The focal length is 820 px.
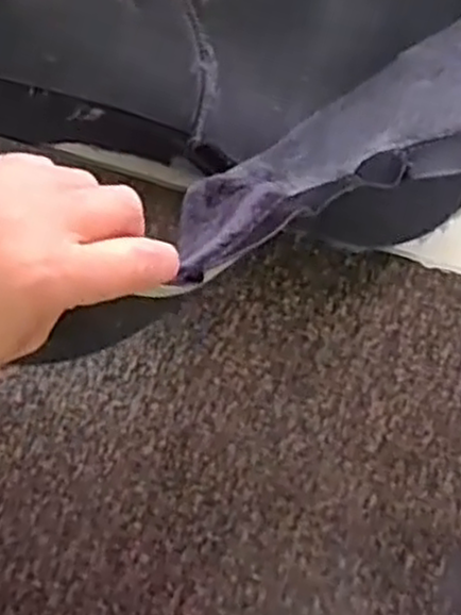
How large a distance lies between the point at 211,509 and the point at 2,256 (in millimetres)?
281

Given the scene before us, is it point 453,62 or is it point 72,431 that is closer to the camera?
point 453,62

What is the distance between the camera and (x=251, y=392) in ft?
1.73

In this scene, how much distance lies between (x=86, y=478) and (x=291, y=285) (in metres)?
0.18

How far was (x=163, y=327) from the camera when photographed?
0.53 m

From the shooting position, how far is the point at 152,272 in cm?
30.2

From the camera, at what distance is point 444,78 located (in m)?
0.41

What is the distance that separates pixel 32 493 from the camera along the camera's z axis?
508mm

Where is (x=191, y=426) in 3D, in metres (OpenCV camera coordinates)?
(-0.025, 0.071, 0.521)

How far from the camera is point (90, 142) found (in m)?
0.54

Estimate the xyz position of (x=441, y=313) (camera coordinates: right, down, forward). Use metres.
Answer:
(0.137, 0.002, 0.543)

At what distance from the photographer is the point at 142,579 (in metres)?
0.50

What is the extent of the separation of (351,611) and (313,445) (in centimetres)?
9.4

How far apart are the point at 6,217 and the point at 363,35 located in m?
0.32

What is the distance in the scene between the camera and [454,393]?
0.53 metres

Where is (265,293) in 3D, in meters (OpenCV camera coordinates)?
(0.022, -0.011, 0.538)

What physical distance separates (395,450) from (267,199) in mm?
210

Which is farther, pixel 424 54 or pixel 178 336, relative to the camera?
pixel 178 336

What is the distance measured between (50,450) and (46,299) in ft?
0.82

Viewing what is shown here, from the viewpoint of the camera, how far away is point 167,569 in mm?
504

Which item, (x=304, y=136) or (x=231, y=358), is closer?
(x=304, y=136)
